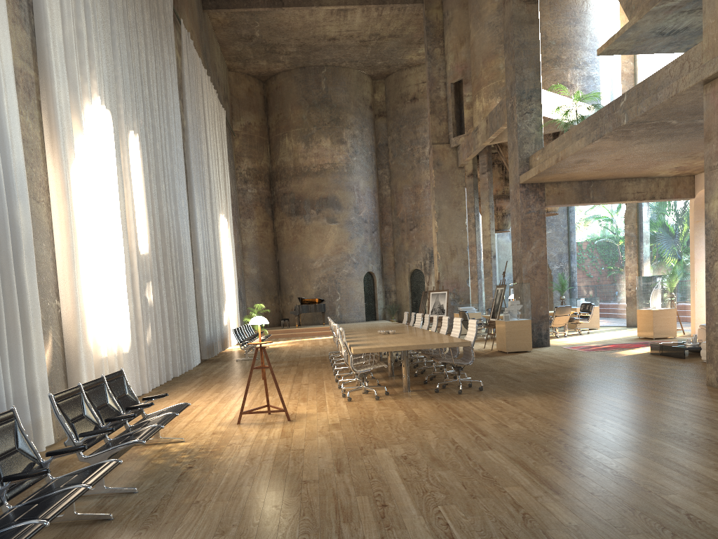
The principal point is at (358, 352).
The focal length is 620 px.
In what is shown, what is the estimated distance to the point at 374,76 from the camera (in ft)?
93.5

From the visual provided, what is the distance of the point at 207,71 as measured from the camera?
2045cm

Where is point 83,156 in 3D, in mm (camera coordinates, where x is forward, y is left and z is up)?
(7882, 3529, 2505)

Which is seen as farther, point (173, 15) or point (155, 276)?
point (173, 15)

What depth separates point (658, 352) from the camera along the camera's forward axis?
1176 cm

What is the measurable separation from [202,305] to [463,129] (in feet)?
39.9

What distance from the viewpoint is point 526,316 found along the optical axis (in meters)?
53.9

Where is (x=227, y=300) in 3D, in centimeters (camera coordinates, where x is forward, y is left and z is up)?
(2015, 430, 173)

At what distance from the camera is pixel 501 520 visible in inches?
151

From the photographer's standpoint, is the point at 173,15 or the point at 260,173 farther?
the point at 260,173

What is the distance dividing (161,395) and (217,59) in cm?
2041

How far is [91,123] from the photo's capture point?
27.2ft

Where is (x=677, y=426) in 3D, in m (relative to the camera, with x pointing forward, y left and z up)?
(6.01, -3.11, -0.72)

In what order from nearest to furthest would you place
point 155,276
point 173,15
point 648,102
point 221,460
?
point 221,460 < point 648,102 < point 155,276 < point 173,15

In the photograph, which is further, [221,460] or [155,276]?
[155,276]

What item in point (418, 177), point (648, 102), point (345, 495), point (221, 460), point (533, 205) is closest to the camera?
point (345, 495)

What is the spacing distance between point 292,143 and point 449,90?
8940 millimetres

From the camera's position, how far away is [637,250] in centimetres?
1899

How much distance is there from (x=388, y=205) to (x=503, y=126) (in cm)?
1344

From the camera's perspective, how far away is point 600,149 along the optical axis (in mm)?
11172

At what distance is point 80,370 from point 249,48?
21076 mm

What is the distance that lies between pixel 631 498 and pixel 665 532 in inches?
22.9

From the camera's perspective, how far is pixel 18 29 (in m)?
6.76
